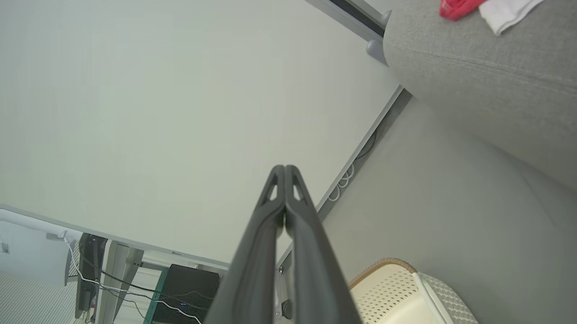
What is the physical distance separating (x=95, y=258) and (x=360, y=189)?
3.478 feet

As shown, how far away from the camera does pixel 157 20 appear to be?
51.7 cm

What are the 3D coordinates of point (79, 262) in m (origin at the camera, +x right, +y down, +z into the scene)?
(-0.800, 0.395, 0.810)

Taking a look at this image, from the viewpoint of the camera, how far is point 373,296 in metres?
0.484

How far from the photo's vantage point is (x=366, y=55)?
62.7 centimetres

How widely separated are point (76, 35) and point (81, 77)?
0.101 metres

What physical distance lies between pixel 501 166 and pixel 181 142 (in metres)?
0.791

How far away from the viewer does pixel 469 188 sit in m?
0.468

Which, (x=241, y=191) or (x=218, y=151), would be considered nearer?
(x=218, y=151)

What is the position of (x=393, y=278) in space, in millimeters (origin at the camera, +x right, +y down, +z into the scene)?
(218, 244, 443)

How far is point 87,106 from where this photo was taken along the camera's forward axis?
1.902 ft

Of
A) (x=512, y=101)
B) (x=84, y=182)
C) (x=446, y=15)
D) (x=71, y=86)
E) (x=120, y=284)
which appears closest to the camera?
(x=512, y=101)

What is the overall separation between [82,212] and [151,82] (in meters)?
0.534

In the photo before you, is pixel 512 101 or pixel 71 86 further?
pixel 71 86

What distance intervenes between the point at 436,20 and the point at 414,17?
1.91 inches

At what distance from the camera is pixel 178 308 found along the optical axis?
151.7cm

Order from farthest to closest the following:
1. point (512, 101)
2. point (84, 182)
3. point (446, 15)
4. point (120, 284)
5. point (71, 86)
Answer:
point (120, 284)
point (84, 182)
point (71, 86)
point (446, 15)
point (512, 101)

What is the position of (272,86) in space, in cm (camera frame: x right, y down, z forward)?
(-4.0, -21.1, 62.8)

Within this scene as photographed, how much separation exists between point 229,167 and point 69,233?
2.134ft

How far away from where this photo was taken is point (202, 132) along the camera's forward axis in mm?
662

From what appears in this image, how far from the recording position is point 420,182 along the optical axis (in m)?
0.584

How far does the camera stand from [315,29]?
22.72 inches

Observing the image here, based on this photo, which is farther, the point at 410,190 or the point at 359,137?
the point at 359,137
